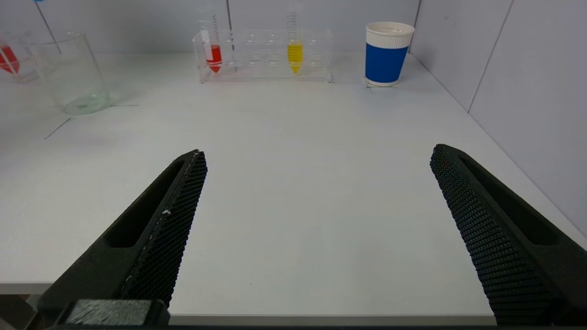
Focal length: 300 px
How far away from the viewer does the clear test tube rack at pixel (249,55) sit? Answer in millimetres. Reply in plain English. Somewhere near 626 millimetres.
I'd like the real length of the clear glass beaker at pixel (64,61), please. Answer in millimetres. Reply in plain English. Best guess, 124 millimetres.
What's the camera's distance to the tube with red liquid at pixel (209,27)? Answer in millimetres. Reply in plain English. Looks like 490 millimetres.
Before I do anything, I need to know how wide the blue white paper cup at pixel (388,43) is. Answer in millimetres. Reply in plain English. I'd put it at 64 millimetres.
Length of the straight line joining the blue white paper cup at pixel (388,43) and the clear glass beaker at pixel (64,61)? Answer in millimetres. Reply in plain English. Straight line: 464 millimetres.
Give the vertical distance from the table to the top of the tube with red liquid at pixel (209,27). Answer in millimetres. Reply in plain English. It reaches 105 millimetres.
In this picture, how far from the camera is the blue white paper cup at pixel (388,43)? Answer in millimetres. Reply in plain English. The camera is 466 millimetres from the blue white paper cup at pixel (388,43).
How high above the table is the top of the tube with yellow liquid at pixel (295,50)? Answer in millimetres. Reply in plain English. It reaches 87 millimetres.
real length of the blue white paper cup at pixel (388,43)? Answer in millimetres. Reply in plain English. Maybe 110 millimetres.
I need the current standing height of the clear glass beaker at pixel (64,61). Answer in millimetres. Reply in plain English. It stands 104 millimetres high.
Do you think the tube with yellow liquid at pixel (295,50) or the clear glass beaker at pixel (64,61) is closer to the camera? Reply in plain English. Should be the clear glass beaker.
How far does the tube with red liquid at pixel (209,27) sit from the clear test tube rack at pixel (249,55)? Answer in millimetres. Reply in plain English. Roughly 143 millimetres.
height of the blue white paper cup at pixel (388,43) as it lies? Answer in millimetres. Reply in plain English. I'd say 90 millimetres.
